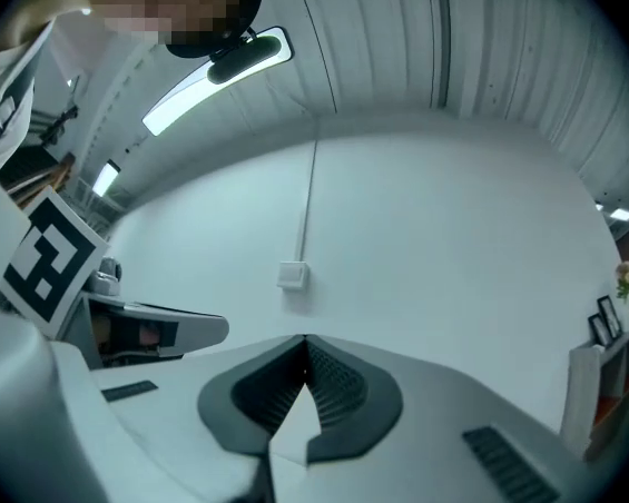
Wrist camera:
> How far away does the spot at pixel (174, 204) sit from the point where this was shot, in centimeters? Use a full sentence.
The spot at pixel (174, 204) appears at a camera distance of 113.5 centimetres.
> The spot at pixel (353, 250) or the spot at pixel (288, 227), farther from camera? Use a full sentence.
Of the spot at pixel (353, 250) and the spot at pixel (288, 227), the one sitting further away is the spot at pixel (288, 227).
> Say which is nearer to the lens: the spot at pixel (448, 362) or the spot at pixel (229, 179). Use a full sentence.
Measured from the camera, the closer of the spot at pixel (448, 362) and the spot at pixel (229, 179) is the spot at pixel (448, 362).
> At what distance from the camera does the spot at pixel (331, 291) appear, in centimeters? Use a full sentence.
The camera depth at the spot at pixel (331, 291) is 49.5 centimetres.
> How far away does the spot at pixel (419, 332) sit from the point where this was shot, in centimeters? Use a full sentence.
The camera sees the spot at pixel (419, 332) at a depth of 38.0 centimetres.
